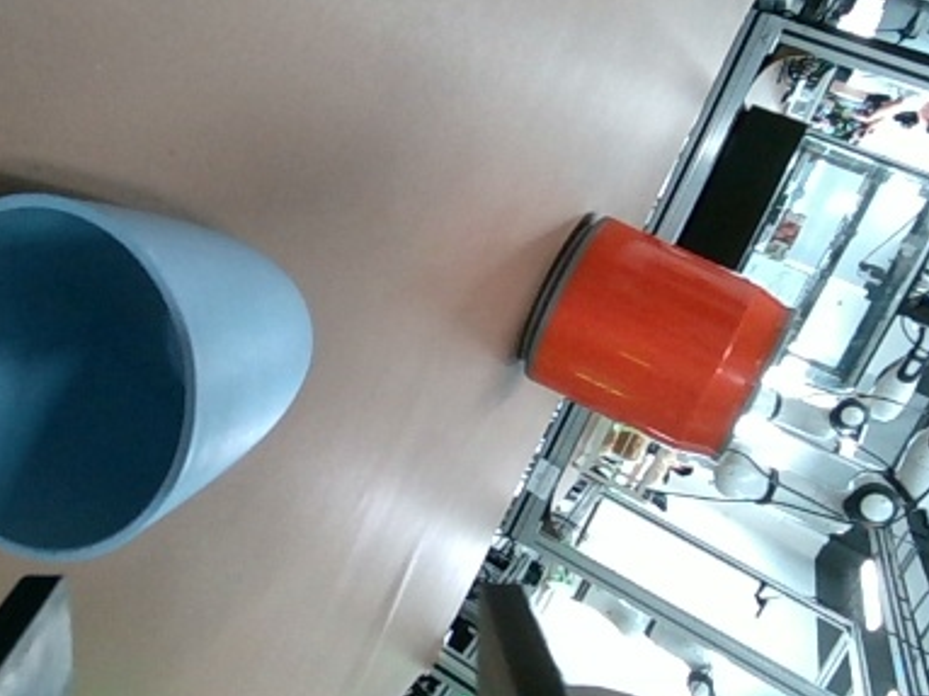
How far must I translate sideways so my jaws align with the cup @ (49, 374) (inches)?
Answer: left: 2.7 inches
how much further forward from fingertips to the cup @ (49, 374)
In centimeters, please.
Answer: approximately 10.2 centimeters
